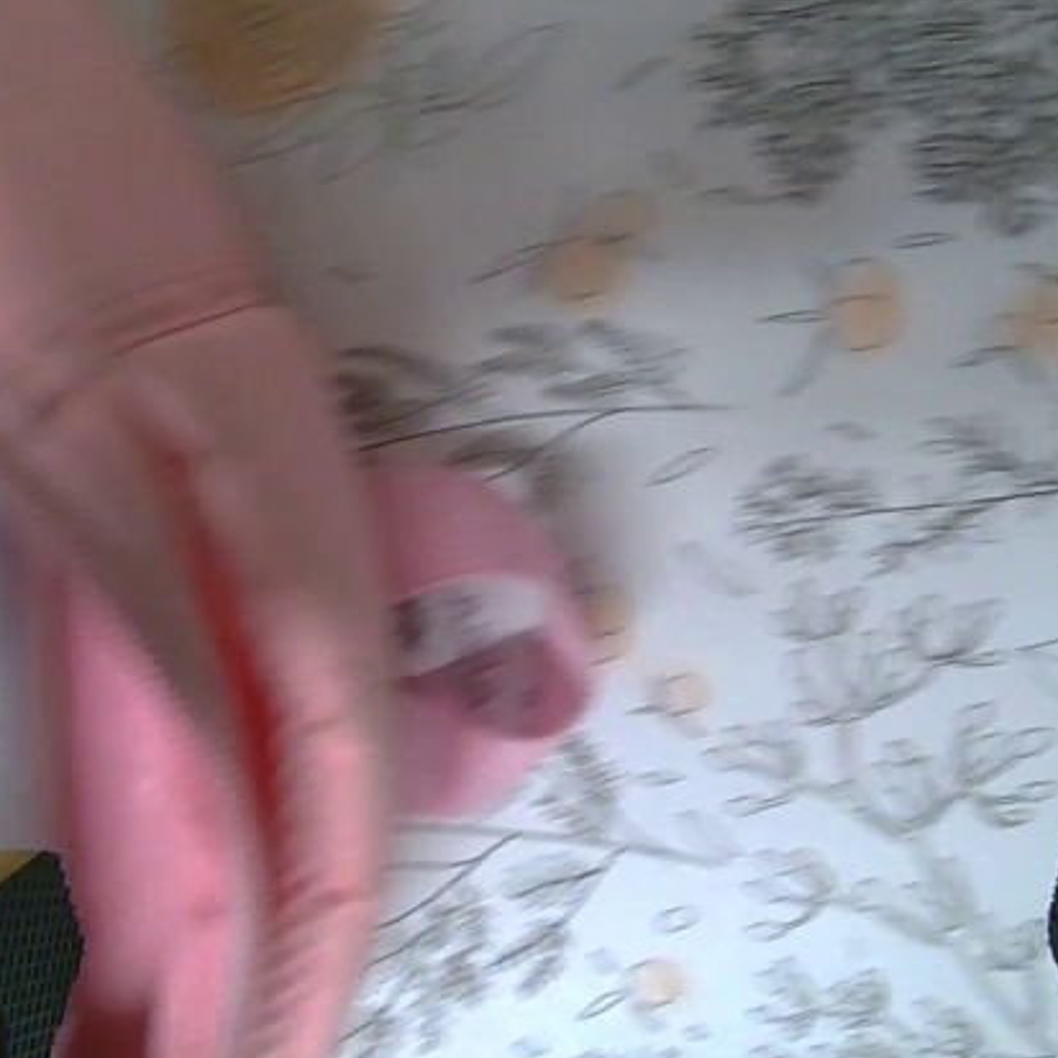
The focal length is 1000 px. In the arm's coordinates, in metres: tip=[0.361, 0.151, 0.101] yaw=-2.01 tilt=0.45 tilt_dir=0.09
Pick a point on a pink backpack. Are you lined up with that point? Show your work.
Pink backpack: at (160, 641)
Going straight down, the gripper lands at: (672, 689)
Gap right in the image ≈ -0.053 m
Gap up in the image ≈ 0.019 m
Image right, in the arm's axes = (cos(yaw), sin(yaw)) = (cos(-2.01), sin(-2.01)) = (-0.425, -0.905)
Image up, in the arm's axes = (-sin(yaw), cos(yaw)) = (0.905, -0.425)
Move = gap right · image right + gap up · image up = -0.053 · (-0.425, -0.905) + 0.019 · (0.905, -0.425) = (0.040, 0.040) m
Target = tip + move = (0.361, 0.151) + (0.040, 0.040) = (0.401, 0.191) m
Distance to move = √(0.040² + 0.040²) = 0.057 m
Lined up (within 0.02 m)? 0.057 ≥ 0.02, so no
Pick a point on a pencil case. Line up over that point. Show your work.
Pencil case: at (275, 488)
Going straight down, the gripper lands at: (672, 689)
Gap right in the image ≈ -0.045 m
Gap up in the image ≈ 0.037 m
Image right, in the arm's axes = (cos(yaw), sin(yaw)) = (cos(-2.01), sin(-2.01)) = (-0.425, -0.905)
Image up, in the arm's axes = (-sin(yaw), cos(yaw)) = (0.905, -0.425)
Move = gap right · image right + gap up · image up = -0.045 · (-0.425, -0.905) + 0.037 · (0.905, -0.425) = (0.053, 0.025) m
Target = tip + move = (0.361, 0.151) + (0.053, 0.025) = (0.414, 0.176) m
Distance to move = √(0.053² + 0.025²) = 0.059 m
Lined up already (within 0.02 m)? 0.059 ≥ 0.02, so no
